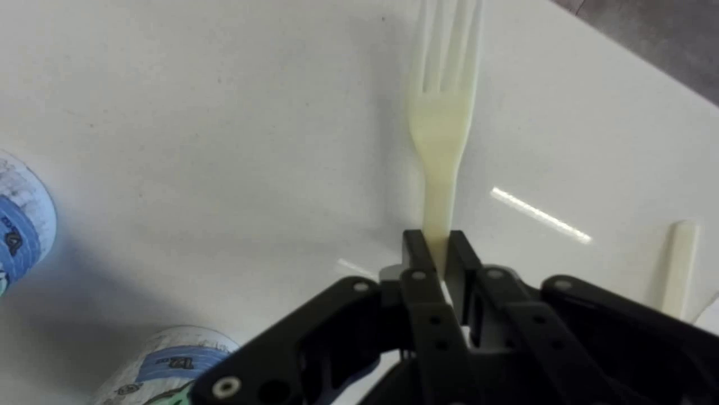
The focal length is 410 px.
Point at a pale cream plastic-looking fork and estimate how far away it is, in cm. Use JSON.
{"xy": [441, 134], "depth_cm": 15.1}
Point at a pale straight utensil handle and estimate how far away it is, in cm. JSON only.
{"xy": [680, 266], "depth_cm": 18.9}
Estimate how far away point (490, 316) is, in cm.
11.3
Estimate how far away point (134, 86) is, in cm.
16.1
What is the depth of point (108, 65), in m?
0.16
